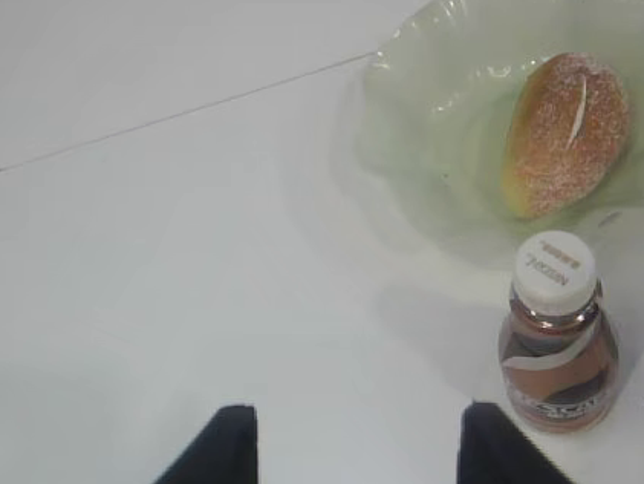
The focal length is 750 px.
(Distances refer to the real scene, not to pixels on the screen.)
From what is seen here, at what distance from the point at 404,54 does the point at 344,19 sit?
0.12 metres

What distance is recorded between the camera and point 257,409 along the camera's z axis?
47.9cm

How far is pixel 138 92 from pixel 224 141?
10.8cm

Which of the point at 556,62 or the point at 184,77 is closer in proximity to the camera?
the point at 556,62

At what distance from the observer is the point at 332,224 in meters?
0.53

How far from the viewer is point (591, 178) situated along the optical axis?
446 mm

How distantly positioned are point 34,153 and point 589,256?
508 millimetres

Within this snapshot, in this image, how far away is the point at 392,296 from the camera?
19.28 inches

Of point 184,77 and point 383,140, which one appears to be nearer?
point 383,140

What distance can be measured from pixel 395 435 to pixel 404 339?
61mm

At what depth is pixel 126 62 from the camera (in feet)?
2.21

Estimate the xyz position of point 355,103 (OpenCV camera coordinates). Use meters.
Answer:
(0.026, -0.106, 0.576)

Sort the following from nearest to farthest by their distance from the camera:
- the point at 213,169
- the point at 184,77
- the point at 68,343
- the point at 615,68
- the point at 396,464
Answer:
the point at 396,464 < the point at 615,68 < the point at 68,343 < the point at 213,169 < the point at 184,77

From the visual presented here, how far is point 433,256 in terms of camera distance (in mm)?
495

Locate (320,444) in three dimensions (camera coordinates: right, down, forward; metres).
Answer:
(-0.001, 0.124, 0.456)

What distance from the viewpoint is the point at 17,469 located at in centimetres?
51.1

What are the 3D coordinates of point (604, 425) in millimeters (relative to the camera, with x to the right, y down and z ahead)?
(158, 102, 414)

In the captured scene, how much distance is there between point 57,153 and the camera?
2.110 feet

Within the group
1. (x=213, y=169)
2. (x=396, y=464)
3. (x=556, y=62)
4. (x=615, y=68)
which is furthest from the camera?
(x=213, y=169)

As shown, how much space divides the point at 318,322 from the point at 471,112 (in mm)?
186

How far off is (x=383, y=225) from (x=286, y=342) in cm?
10.4

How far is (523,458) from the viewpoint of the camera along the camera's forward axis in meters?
0.10

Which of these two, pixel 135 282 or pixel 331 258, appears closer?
pixel 331 258
